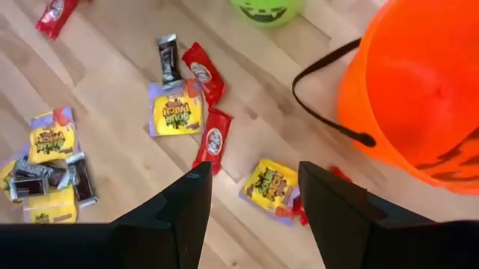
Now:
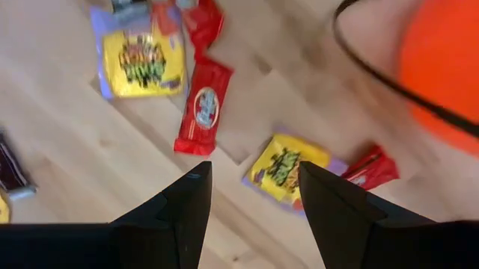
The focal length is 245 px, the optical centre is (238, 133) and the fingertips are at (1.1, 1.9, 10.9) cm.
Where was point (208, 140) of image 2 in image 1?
[215, 163]
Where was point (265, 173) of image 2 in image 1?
[254, 187]
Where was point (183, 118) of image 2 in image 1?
[199, 148]
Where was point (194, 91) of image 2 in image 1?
[206, 130]
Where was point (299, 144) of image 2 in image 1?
[277, 165]
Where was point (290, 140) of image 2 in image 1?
[270, 162]
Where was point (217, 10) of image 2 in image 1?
[222, 81]
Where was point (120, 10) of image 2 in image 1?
[166, 84]
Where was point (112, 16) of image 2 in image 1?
[162, 87]
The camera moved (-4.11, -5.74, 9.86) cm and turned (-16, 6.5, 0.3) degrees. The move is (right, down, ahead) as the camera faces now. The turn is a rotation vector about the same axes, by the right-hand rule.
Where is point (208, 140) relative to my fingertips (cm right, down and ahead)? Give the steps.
Same point in image 1: (215, 163)
Lens distortion: small
With the camera's turn undone = (215, 163) rotated by (16, -6.5, -0.3) degrees = (186, 94)
Parallax in y = 94 − 140 = -46 px
Pixels from centre = 94 − 133 = -39 px
Depth = (focal length × move down − pixels from centre × move ahead) / parallax = (245 × (-5.74) − (-39) × 9.86) / (-46) = (-1406.3 − (-384.54)) / (-46) = -1021.76 / (-46) = 22.2 cm
Right of the camera = (x − centre x) × depth / focal length = (208 − 238) × 22.2 / 245 = -2.7 cm
Down from the camera = (y − centre y) × depth / focal length = (140 − 133) × 22.2 / 245 = 0.6 cm
Offset = (right, down, depth) − fingertips = (-2.7, 0.6, 22.2) − (1.1, 1.9, 10.9) = (-3.8, -1.3, 11.3) cm
Between the fingers? no
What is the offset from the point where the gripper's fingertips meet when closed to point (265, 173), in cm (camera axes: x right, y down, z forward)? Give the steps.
Same point in image 1: (254, 187)
Lens distortion: small
With the camera's turn undone = (254, 187) rotated by (16, -6.5, -0.3) degrees = (226, 118)
Parallax in y = 118 − 173 = -55 px
Pixels from centre = 118 − 133 = -15 px
Depth = (focal length × move down − pixels from centre × move ahead) / parallax = (245 × (-5.74) − (-15) × 9.86) / (-55) = (-1406.3 − (-147.9)) / (-55) = -1258.4 / (-55) = 22.9 cm
Right of the camera = (x − centre x) × depth / focal length = (265 − 238) × 22.9 / 245 = 2.5 cm
Down from the camera = (y − centre y) × depth / focal length = (173 − 133) × 22.9 / 245 = 3.7 cm
Offset = (right, down, depth) − fingertips = (2.5, 3.7, 22.9) − (1.1, 1.9, 10.9) = (1.4, 1.8, 12.0) cm
Between the fingers? no
